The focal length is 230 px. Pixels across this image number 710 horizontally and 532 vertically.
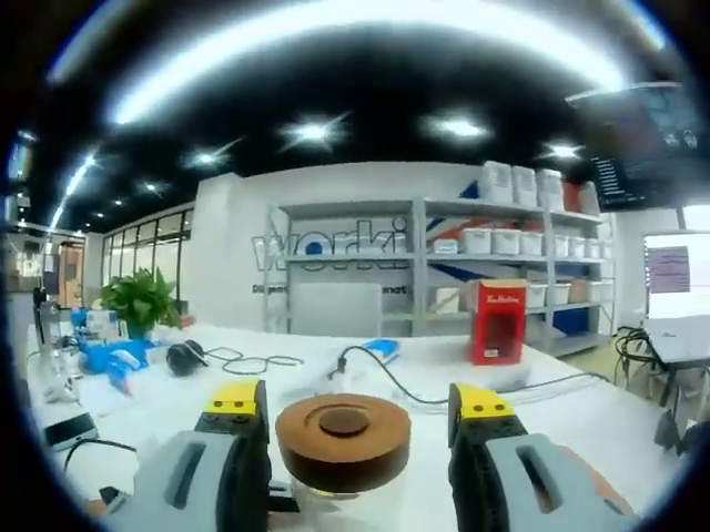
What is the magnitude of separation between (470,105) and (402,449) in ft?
9.34

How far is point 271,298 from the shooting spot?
271.1cm

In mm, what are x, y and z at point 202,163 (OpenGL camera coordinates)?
(-2363, 1596, -2517)

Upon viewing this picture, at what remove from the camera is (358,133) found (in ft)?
8.07

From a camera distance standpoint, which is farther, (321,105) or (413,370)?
(321,105)

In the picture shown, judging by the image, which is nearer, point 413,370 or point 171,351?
point 171,351

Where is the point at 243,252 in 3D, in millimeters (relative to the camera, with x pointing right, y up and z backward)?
(-1643, 288, -2851)

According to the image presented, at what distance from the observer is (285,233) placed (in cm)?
278.9

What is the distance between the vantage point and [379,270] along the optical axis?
2736 mm

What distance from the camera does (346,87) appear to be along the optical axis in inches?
67.43

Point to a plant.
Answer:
(139, 299)

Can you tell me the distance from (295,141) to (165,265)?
11.467 feet

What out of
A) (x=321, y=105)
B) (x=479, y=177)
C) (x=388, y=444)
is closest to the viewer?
(x=388, y=444)

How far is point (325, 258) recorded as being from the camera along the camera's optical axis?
2196mm

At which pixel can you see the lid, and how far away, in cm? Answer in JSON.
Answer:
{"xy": [344, 437], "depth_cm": 10.2}

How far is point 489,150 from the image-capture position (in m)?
2.61

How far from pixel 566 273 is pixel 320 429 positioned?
10.887ft

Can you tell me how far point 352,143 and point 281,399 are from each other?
2925 millimetres

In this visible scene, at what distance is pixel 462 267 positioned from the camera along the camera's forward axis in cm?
260.1
